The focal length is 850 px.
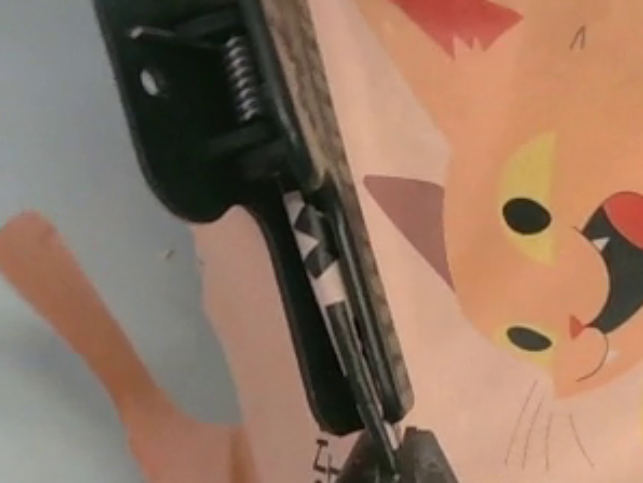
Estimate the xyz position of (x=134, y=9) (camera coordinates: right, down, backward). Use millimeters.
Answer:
(-23, -29, -113)

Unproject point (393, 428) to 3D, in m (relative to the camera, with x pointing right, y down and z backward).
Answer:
(0.011, 0.029, -0.131)

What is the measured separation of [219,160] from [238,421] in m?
0.172

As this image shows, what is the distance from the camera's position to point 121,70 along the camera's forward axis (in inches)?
4.30

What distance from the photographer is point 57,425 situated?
10.88 inches

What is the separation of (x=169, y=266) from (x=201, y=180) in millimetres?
174

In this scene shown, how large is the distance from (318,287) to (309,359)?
0.44 inches

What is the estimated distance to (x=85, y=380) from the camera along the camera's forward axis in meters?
0.278

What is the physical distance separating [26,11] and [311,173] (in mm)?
219

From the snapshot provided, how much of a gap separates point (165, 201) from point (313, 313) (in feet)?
0.092

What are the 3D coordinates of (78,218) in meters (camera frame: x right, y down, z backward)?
(-0.079, -0.007, -0.287)

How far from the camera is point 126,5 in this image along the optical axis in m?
0.112

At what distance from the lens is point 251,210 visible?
4.68 inches

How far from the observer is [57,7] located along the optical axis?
30.0 cm

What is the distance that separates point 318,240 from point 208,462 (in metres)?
0.169

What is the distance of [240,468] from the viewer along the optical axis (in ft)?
0.871

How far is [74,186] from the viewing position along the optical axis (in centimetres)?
28.9

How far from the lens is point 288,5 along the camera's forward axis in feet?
0.437
